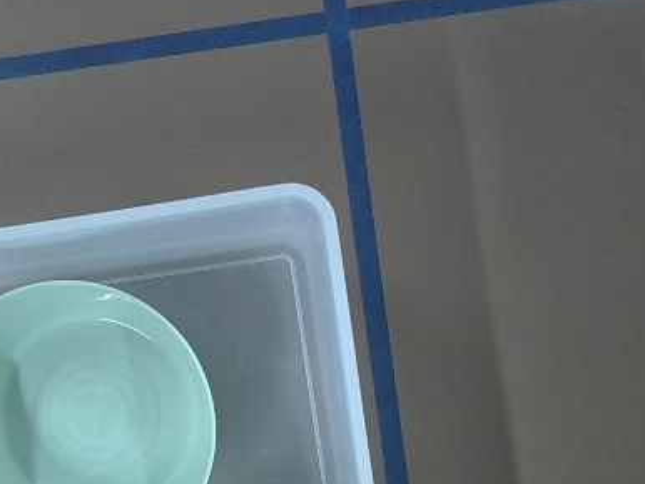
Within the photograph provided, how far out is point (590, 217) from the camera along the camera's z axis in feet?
1.157

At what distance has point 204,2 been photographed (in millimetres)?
355

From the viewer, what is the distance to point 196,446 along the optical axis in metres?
0.327

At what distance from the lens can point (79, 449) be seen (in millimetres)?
334

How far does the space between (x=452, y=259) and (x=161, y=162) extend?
0.448 ft

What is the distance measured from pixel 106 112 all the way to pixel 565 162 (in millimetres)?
205

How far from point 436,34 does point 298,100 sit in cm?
6.8

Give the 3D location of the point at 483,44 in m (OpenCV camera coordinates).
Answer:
(0.071, -0.087, 0.357)

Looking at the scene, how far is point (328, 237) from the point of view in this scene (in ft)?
0.816

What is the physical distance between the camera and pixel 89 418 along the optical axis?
1.097 ft

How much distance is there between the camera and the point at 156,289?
0.343m

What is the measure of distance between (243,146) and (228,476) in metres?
0.148

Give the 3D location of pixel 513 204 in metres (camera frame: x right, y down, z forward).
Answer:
(0.084, -0.016, 0.352)

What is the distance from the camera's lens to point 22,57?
35.0 centimetres

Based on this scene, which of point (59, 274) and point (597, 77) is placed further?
point (597, 77)

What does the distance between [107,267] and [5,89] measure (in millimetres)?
94

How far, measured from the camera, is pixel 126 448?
1.095ft

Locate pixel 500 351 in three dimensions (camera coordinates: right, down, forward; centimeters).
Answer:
(7.8, 4.8, 34.6)

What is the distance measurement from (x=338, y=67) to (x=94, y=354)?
0.168 meters
